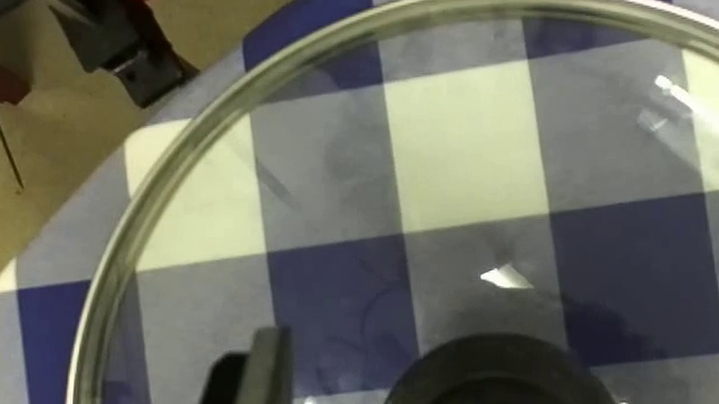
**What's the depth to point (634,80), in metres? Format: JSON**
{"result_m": 0.225}

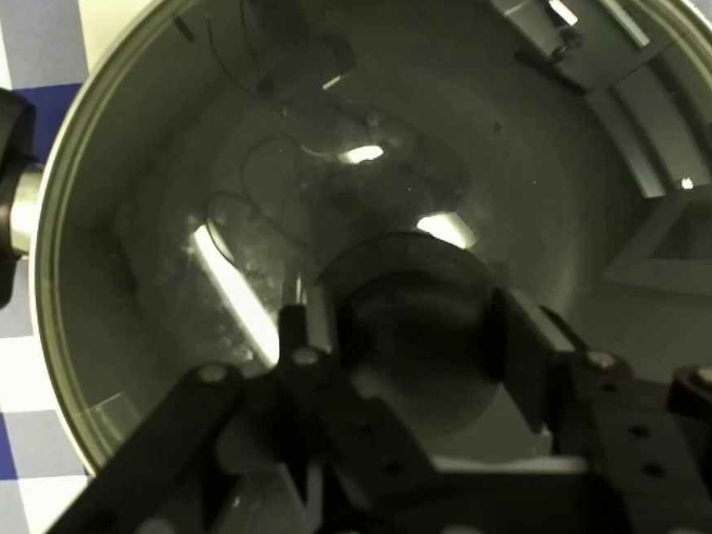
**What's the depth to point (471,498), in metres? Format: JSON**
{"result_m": 0.082}

